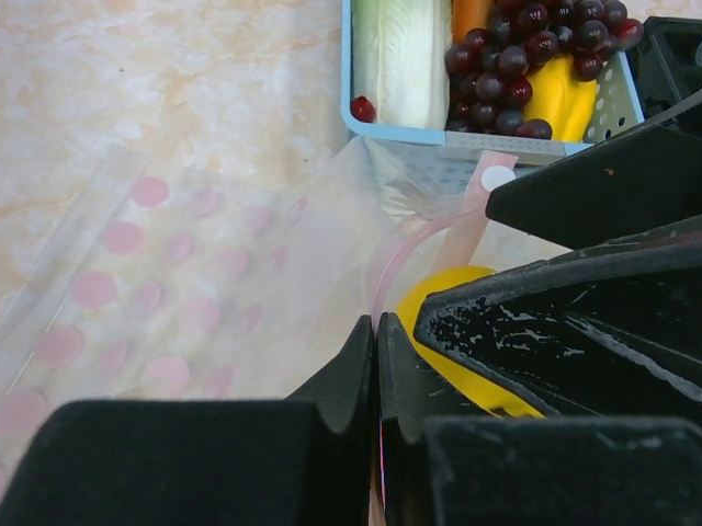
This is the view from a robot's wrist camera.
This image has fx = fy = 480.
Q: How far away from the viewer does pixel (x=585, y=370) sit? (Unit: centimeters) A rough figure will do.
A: 10
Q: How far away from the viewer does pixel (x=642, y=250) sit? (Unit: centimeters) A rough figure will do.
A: 8
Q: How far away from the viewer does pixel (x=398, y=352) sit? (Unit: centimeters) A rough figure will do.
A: 11
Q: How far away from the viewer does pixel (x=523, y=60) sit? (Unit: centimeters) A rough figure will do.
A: 30
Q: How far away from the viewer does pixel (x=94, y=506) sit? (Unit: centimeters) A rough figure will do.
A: 3
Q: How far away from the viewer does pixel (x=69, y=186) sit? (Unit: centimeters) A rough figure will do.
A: 35
